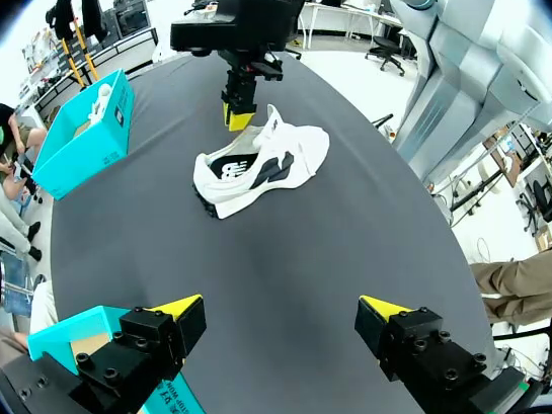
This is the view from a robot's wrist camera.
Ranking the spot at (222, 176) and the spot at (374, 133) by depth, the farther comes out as the spot at (374, 133).
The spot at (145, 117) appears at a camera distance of 20.8 in.
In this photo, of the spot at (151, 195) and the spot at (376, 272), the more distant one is the spot at (151, 195).
